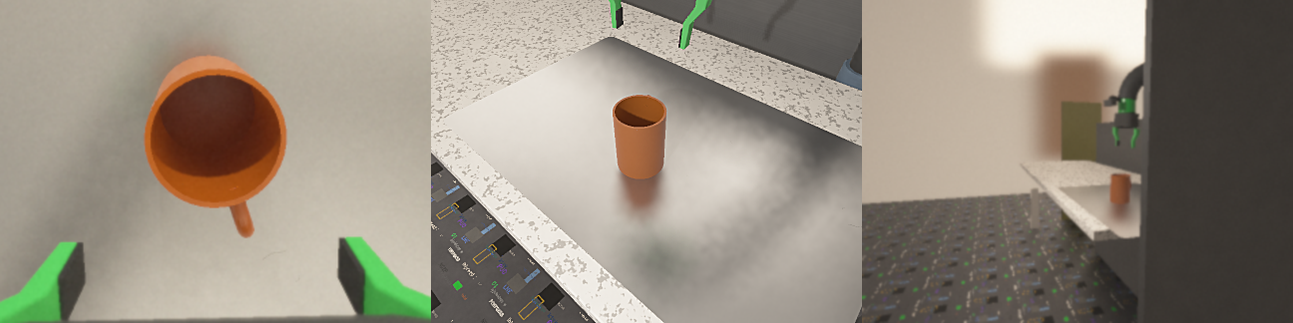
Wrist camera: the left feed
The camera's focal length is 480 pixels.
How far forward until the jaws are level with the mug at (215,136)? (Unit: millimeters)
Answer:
approx. 196 millimeters
